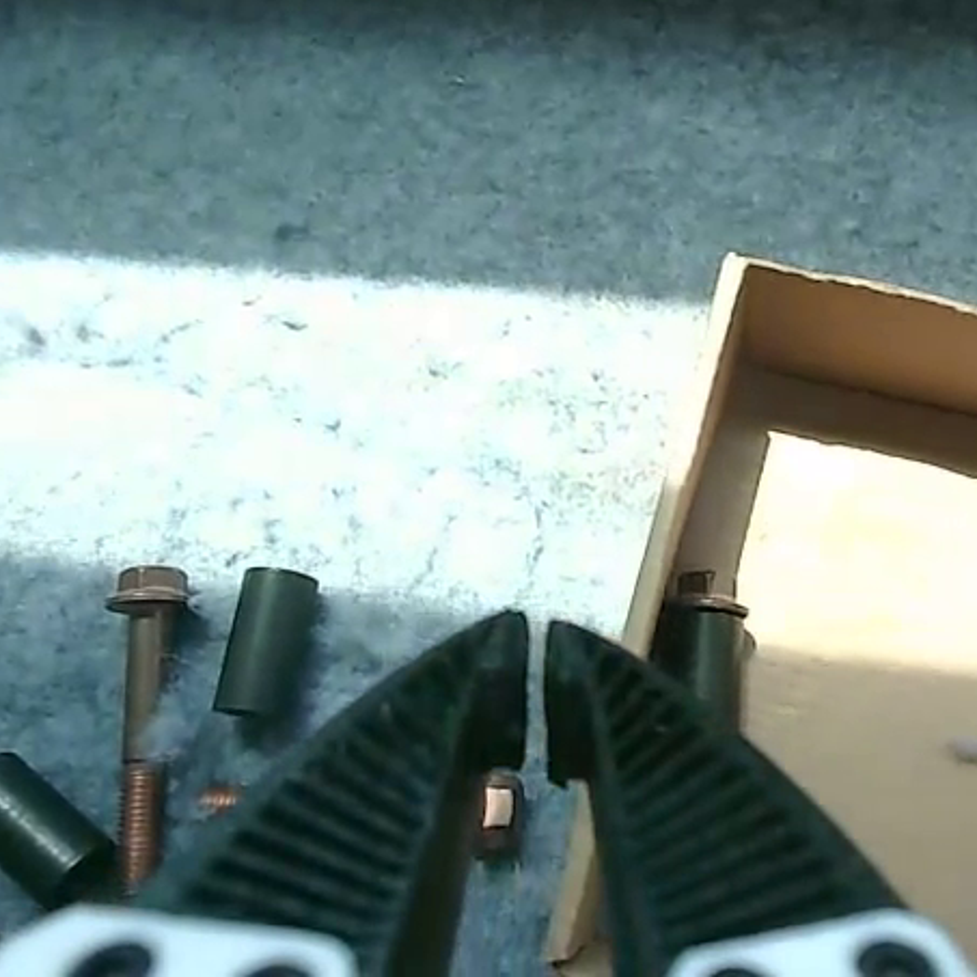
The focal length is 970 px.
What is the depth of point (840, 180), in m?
0.294
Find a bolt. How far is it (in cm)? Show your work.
Position in the image: (154, 594)
Endpoints: (119, 853), (151, 566)
Apparent span = √((151 - 119)² + (853 - 566)²) = 289 px
True span ≈ 6.5 cm
Depth = focal length × true span / apparent span = 970 × 6.5 / 289 = 21.8 cm
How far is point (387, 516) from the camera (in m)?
0.254
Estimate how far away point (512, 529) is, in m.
0.253
